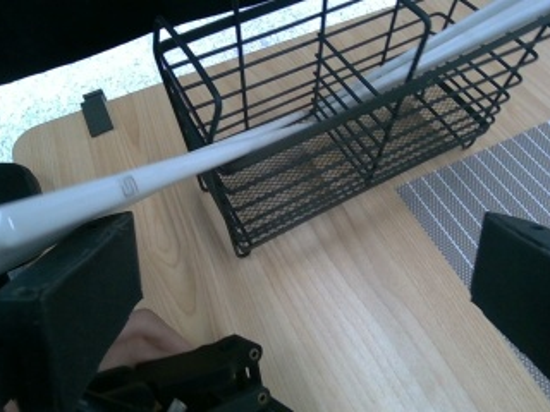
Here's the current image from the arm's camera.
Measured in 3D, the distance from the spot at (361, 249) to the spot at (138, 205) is 17.1cm.
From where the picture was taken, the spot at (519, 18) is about 19.1cm away.
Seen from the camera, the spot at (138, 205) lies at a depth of 28.7cm.
